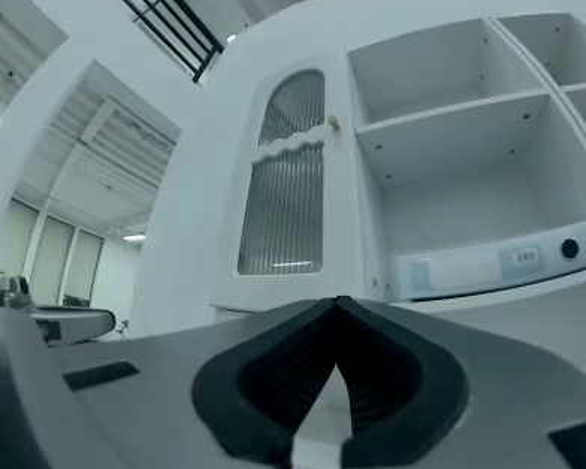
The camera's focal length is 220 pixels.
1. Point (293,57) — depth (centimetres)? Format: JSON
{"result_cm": 106.7}
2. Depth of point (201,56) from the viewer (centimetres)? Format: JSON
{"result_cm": 175.7}
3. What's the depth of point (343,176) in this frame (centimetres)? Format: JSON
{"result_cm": 35.7}
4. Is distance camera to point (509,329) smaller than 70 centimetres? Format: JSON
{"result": true}
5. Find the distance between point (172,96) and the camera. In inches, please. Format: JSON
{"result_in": 54.1}
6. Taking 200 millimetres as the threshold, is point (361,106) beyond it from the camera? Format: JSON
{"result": true}
